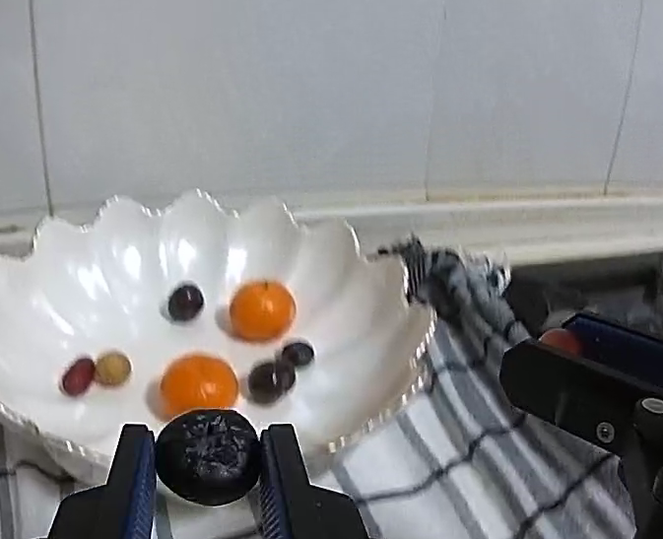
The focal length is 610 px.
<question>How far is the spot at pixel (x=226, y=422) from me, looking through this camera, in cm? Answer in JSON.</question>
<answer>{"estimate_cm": 12.0}</answer>
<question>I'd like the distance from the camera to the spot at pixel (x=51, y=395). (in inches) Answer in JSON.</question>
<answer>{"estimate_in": 13.1}</answer>
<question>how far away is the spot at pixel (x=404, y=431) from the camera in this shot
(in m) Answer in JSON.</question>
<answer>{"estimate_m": 0.364}</answer>
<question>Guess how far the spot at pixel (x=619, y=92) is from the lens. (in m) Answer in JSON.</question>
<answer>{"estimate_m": 0.600}</answer>
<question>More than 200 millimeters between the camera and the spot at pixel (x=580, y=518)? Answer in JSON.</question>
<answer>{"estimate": true}</answer>
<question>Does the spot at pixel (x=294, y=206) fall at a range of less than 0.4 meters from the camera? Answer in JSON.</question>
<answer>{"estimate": false}</answer>
